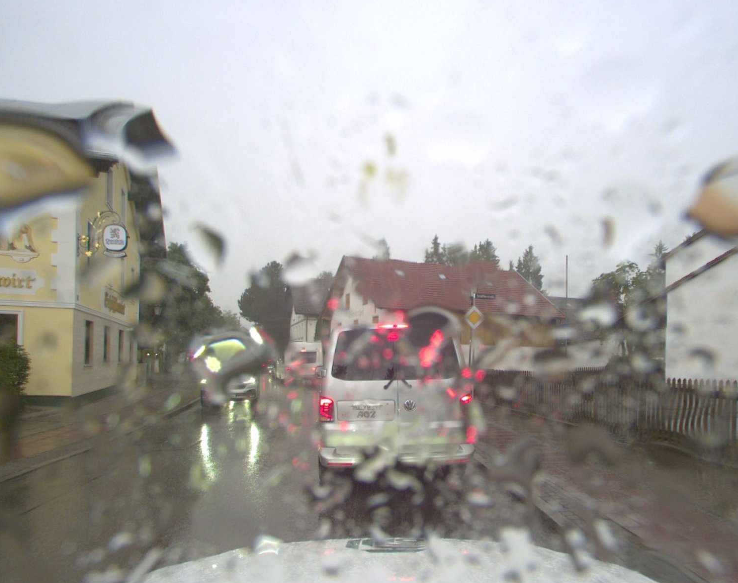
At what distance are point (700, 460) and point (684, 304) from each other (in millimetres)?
16631

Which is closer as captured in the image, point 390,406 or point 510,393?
point 390,406

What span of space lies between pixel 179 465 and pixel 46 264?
9.30 meters

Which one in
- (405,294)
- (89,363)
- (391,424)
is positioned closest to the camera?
(391,424)

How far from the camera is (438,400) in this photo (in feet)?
17.3

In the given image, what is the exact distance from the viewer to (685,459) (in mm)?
6063

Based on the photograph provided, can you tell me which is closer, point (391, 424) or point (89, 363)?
point (391, 424)

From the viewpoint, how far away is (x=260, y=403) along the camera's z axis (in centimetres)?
1644

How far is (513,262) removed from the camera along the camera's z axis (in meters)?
15.4

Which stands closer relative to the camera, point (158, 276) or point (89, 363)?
point (89, 363)

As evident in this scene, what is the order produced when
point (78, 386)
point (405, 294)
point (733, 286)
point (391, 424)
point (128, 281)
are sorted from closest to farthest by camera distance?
point (391, 424) < point (78, 386) < point (733, 286) < point (128, 281) < point (405, 294)

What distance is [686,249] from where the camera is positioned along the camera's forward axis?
23.9 meters

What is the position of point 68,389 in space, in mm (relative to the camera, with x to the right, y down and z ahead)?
(-8261, 2705, 13082)

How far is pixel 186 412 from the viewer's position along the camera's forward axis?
14497 millimetres

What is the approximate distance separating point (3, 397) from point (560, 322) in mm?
22847

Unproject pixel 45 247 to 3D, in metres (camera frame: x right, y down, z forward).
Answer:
(-8.73, -1.10, 13.39)

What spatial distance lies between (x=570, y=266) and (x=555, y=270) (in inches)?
27.3

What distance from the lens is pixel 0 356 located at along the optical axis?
1140 cm

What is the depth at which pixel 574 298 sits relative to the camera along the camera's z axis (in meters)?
24.5

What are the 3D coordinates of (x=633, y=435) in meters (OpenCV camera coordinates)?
(4.23, 2.28, 7.36)

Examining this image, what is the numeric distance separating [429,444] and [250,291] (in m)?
75.0

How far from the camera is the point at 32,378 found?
12.8m

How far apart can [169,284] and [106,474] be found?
79.6 ft
